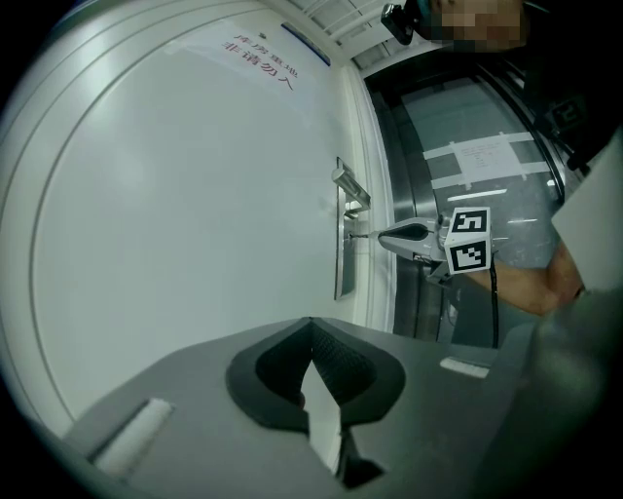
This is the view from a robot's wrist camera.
Prompt: Between the plate at (344, 260) and the key at (360, 236), how far is it? A rough figure will do.
Response: about 0.08 m

Prompt: distance from camera to the spot at (400, 190)? A rough figure will do.
Response: about 0.58 m

Prompt: Give the depth of the key at (360, 236) relative to the camera. A rough figure will do.
Response: about 0.34 m

Prompt: Which one is farther, camera-wise: the spot at (309, 336) or the spot at (395, 245)?
Response: the spot at (395, 245)

Prompt: How far away from the viewer does the plate at (344, 260) sit? A rough figure will do.
Response: about 0.30 m

Prompt: Estimate the distance between the camera and the spot at (334, 153). A rough figure will do.
Response: about 0.32 m

Prompt: How far away from the viewer does the spot at (296, 269) sit? A rough figure will do.
Response: about 0.22 m

Prompt: Next: the spot at (243, 177) or the spot at (201, 278), which is closer to the camera?
Response: the spot at (201, 278)

